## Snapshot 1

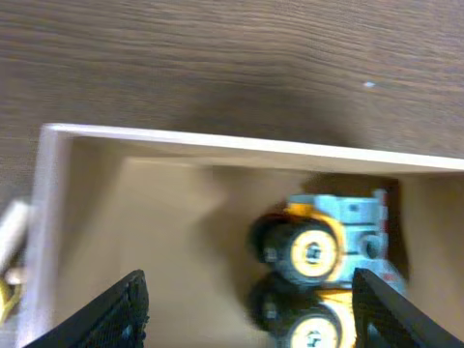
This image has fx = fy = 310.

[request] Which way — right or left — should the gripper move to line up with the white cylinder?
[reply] left
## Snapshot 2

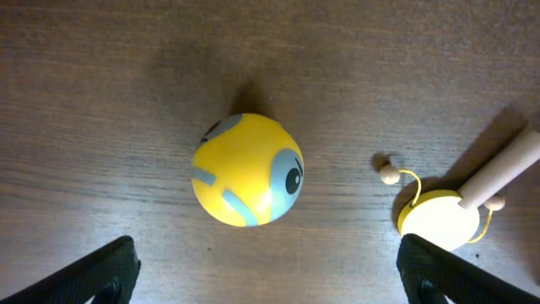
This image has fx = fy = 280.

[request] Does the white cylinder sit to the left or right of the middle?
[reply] right
